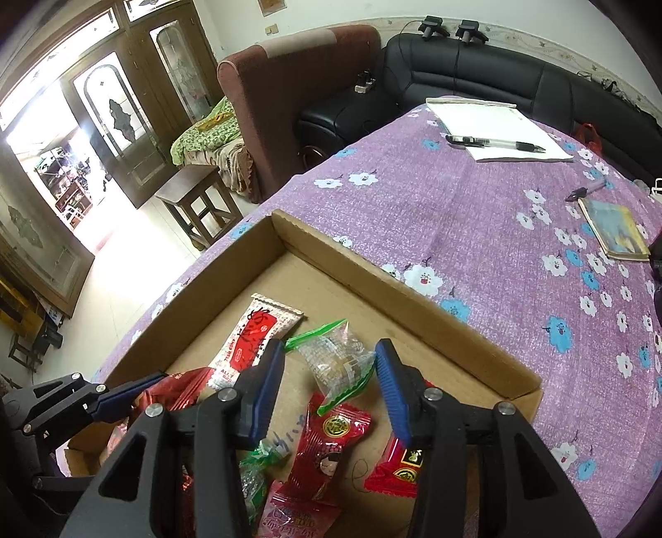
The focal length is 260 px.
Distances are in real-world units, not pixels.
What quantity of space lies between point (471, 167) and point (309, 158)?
1084mm

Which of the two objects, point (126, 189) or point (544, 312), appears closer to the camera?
point (544, 312)

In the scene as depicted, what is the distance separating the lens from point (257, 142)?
1.026m

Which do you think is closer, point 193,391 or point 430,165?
point 193,391

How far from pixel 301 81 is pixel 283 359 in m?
1.244

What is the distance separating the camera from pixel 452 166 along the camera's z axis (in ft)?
0.758

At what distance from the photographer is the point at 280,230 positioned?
0.183 meters

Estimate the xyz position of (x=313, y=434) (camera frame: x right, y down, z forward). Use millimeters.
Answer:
(-8, 78, 110)

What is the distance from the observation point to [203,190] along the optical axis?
1.004 meters

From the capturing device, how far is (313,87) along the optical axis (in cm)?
97.1

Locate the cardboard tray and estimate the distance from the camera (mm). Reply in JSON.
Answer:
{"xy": [413, 298], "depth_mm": 120}

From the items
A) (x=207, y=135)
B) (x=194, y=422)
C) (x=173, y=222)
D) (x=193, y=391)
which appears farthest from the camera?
(x=173, y=222)

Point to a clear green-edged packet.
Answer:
[337, 364]

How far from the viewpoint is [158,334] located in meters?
0.150

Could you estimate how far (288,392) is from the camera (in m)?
0.139

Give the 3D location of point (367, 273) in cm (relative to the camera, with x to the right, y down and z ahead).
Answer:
(2.0, -0.3, 13.6)

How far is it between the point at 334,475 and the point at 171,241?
193.5cm

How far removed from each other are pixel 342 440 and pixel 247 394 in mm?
58

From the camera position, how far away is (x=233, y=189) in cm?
147.2
